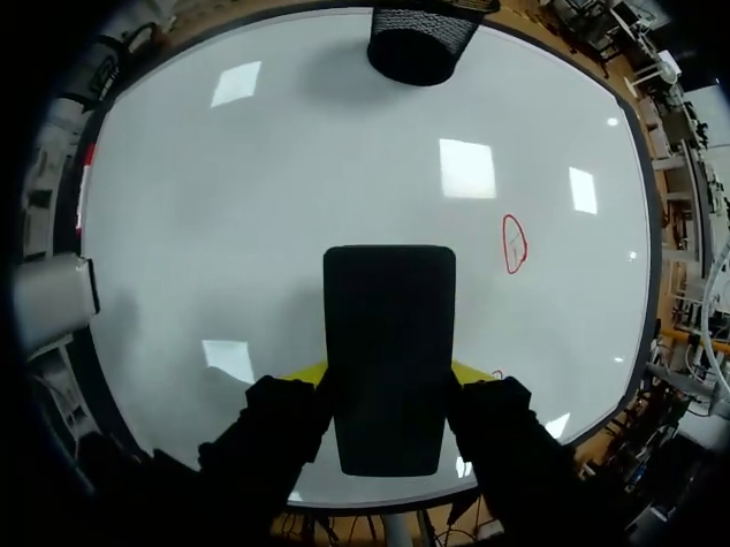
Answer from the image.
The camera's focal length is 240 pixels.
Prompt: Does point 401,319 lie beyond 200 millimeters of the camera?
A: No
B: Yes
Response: A: No

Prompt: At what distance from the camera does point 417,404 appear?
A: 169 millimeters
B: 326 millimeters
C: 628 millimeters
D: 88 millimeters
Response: D: 88 millimeters

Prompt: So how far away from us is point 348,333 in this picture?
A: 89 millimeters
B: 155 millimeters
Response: A: 89 millimeters

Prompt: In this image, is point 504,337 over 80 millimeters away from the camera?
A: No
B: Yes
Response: B: Yes

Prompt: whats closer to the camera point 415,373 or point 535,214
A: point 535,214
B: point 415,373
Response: B: point 415,373

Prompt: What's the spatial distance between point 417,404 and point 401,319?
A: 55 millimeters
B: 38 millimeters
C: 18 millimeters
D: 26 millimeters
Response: B: 38 millimeters

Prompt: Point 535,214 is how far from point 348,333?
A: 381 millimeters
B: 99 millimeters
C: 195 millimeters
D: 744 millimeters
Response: C: 195 millimeters

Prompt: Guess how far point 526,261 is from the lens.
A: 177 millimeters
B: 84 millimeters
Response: A: 177 millimeters

